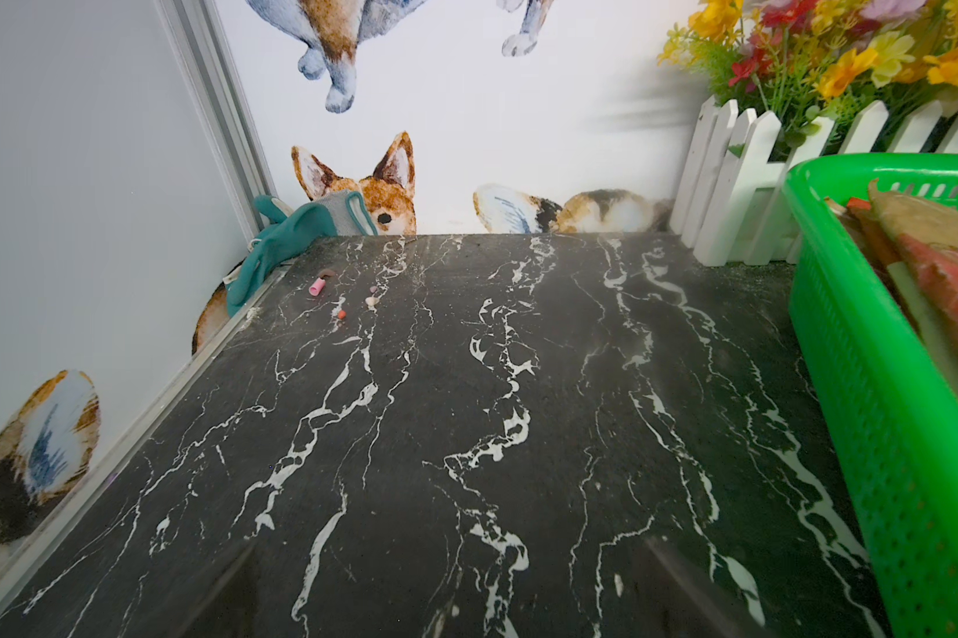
[request] how far is the teal cloth at pixel column 280, row 239 away from the gripper tips
(in inches)
[reply] 16.9
[request] What forward distance along the gripper's axis separates the fingertips from the basket at pixel column 901, row 482 in inches?
[reply] 1.7
[request] Looking at this frame, should the TCP go left to align with the basket at pixel column 901, row 482? Reply YES or NO.
[reply] NO
